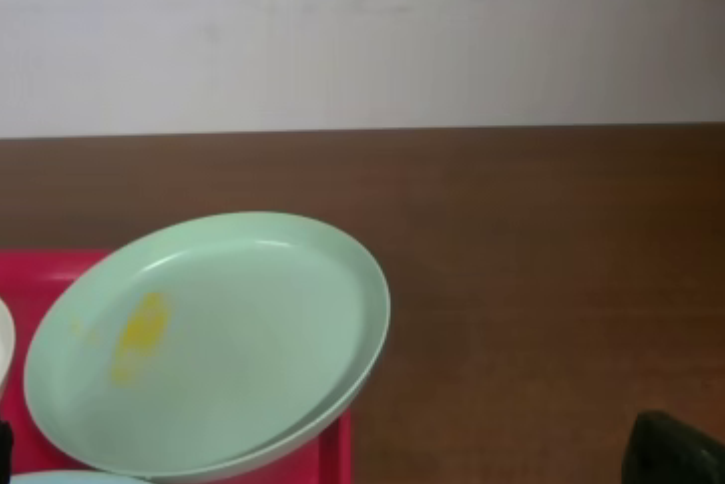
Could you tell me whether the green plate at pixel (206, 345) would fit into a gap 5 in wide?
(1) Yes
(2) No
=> (2) No
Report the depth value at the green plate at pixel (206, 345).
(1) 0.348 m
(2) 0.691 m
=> (1) 0.348 m
